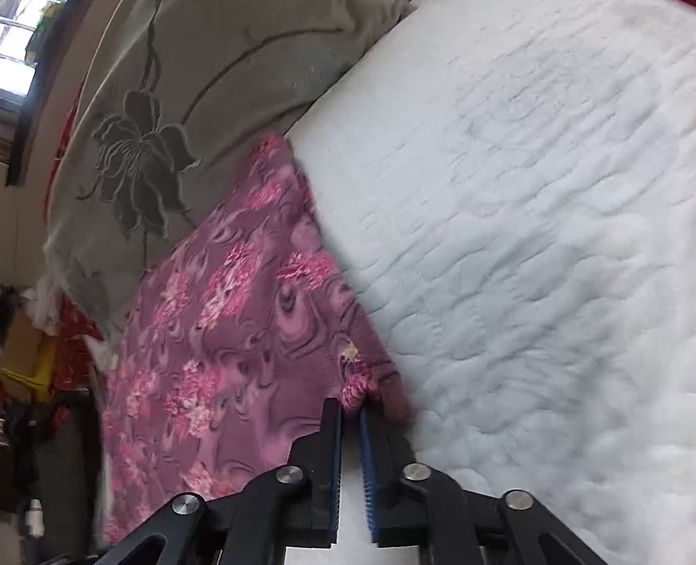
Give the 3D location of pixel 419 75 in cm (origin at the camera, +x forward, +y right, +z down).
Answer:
(18.5, 4.6, -13.7)

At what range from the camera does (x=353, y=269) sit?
166mm

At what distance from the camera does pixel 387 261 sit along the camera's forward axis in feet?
0.50

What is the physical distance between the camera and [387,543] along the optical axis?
0.194ft

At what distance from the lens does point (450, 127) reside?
0.493 feet

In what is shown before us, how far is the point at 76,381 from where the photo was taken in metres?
0.77

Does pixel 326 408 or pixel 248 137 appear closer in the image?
pixel 326 408

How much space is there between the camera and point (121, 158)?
0.985ft

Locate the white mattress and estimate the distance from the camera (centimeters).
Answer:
(554, 219), 10.0 centimeters

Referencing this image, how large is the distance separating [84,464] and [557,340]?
0.87m

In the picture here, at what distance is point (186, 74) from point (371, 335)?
0.991ft

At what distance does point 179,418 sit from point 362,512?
0.14 m

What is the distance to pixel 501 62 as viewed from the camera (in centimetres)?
13.9

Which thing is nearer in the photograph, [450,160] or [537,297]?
[537,297]

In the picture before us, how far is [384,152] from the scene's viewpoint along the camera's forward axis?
0.18 m

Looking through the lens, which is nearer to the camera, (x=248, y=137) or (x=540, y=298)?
(x=540, y=298)

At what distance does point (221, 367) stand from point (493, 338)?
0.14 meters

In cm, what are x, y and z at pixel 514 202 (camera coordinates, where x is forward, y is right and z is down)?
(11.4, 6.3, -3.2)
